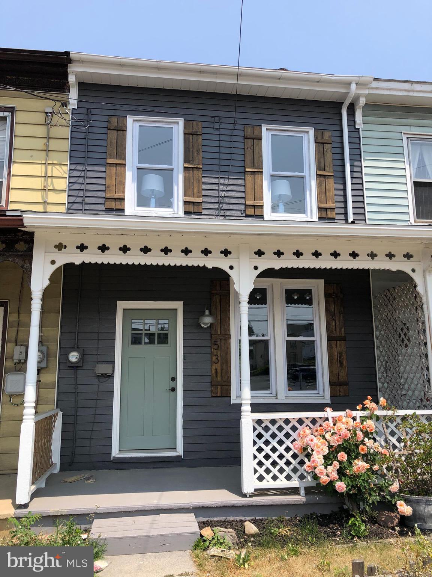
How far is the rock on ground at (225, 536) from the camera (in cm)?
395.9
